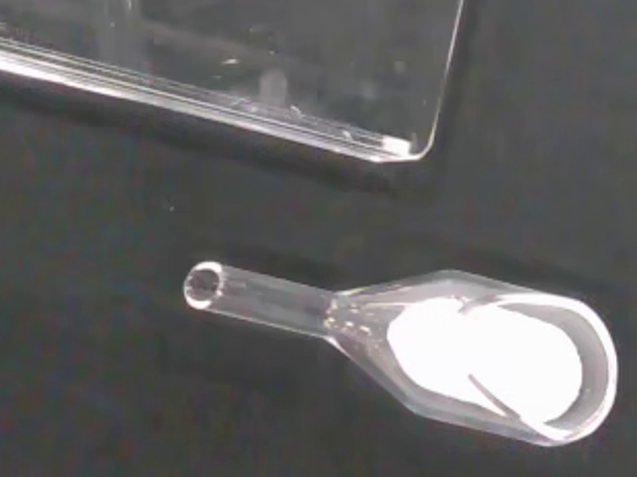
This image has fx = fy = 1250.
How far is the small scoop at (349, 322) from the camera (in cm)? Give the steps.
Physical size ≈ 10.9 cm
Edge pixels: (185, 282), (617, 387)
Apparent size = sqrt((617 - 185)^2 + (387 - 282)^2) = 445 px
Depth = focal length * physical size / apparent size = 1250 * 10.9 / 445 = 30.6 cm
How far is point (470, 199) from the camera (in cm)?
33.0
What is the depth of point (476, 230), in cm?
32.8
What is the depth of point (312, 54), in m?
0.334
